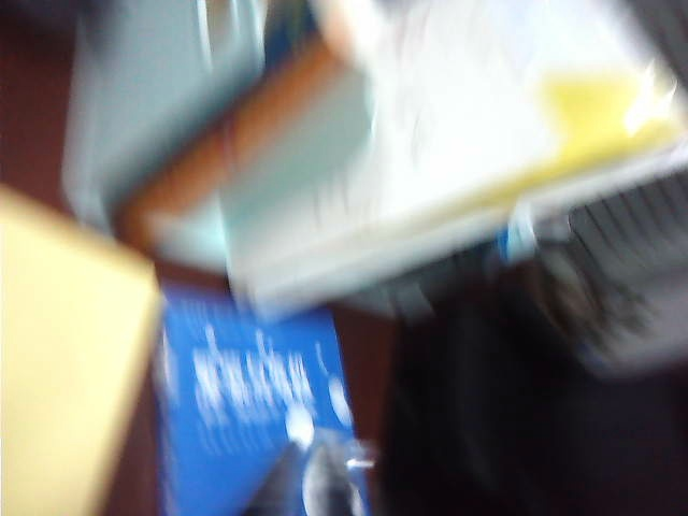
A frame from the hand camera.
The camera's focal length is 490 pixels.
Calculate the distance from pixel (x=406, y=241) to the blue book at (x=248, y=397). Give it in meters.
That's roughly 0.152 meters.

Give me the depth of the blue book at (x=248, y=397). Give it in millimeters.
It's roughly 334 millimeters from the lens.

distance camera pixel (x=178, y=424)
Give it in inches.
11.4 inches or so.

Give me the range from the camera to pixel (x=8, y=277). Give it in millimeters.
It's 249 millimeters away.

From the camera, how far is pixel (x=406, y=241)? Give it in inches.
Looks like 13.2 inches.

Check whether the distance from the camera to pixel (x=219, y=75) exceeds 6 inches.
Yes

